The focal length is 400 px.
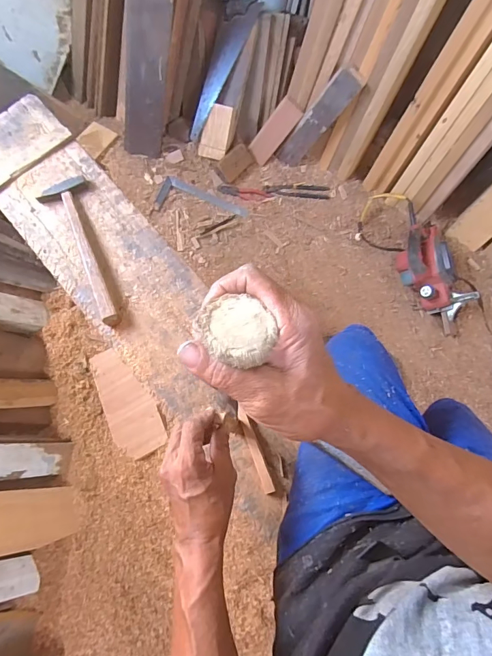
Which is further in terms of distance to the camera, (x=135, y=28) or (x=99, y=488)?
(x=135, y=28)

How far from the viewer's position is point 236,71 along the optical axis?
1.250 meters

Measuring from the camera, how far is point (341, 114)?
3.875ft

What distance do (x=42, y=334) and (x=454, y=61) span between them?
1.262 metres

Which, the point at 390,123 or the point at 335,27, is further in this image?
the point at 390,123

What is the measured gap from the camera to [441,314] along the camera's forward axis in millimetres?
1215

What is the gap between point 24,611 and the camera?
774mm

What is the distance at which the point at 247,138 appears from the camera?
1.380 meters

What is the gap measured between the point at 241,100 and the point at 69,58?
0.614 m

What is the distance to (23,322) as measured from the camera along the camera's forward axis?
3.486 ft

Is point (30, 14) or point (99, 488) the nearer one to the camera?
point (99, 488)

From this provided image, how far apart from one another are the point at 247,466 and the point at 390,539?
0.235 m

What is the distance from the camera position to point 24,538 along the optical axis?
2.662 ft

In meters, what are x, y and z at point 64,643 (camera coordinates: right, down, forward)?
(-0.345, 0.598, 0.770)

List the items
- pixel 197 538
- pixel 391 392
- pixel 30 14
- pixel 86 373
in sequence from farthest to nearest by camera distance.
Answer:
pixel 30 14
pixel 86 373
pixel 391 392
pixel 197 538

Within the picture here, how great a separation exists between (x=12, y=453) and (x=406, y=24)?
1.320 metres

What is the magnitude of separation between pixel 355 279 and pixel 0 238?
1.006 meters

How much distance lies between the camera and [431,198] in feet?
4.050

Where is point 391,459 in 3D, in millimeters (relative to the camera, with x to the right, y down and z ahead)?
(102, 92, 284)

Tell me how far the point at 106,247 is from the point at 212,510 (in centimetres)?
47.4

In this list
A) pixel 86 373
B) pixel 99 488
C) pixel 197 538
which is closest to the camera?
pixel 197 538

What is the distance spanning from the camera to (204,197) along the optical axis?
1.352m

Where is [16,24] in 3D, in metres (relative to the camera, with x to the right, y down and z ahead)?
(-0.698, -0.922, 1.220)
